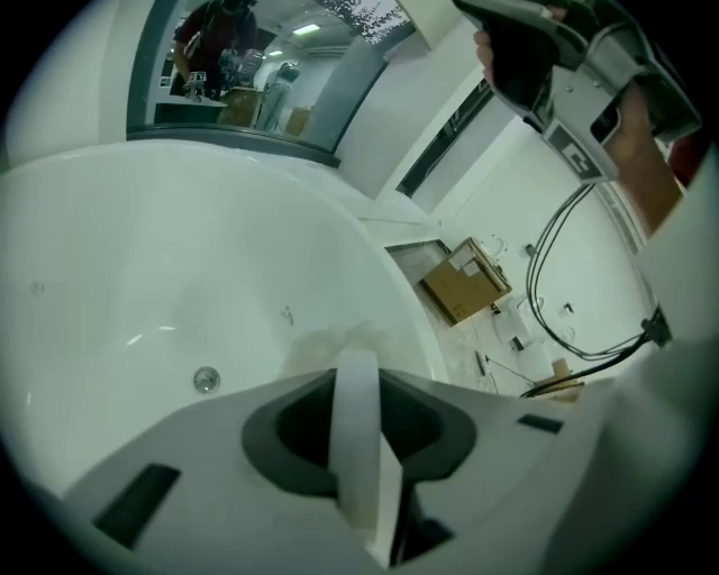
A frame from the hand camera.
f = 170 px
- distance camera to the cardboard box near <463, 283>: 108 centimeters
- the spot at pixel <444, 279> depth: 117 centimeters
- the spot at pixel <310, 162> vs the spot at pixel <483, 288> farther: The spot at pixel <483, 288>
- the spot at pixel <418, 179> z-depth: 122 centimeters
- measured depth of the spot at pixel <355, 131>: 61 centimeters
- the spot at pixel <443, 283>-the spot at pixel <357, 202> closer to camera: The spot at pixel <357, 202>
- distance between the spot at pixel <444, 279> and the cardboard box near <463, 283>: 14 centimeters
